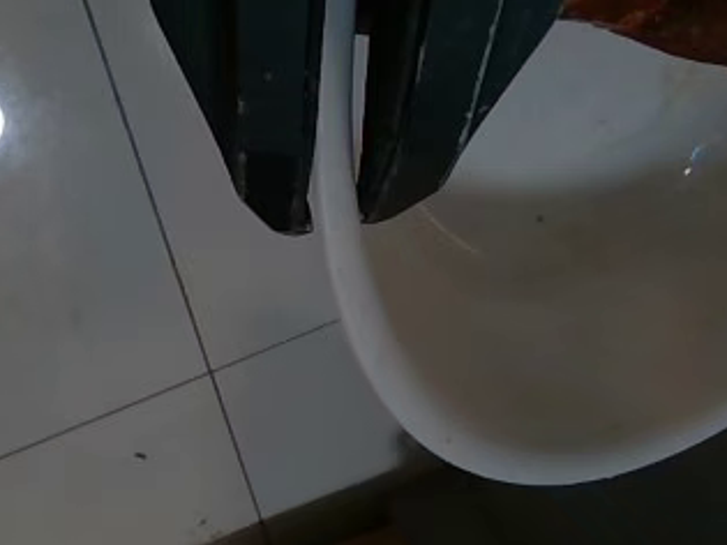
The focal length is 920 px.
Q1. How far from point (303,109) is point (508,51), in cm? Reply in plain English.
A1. About 1.7 cm.

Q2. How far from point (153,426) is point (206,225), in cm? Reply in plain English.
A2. About 22.2 cm.

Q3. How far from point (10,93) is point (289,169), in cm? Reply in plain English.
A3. About 66.3 cm.

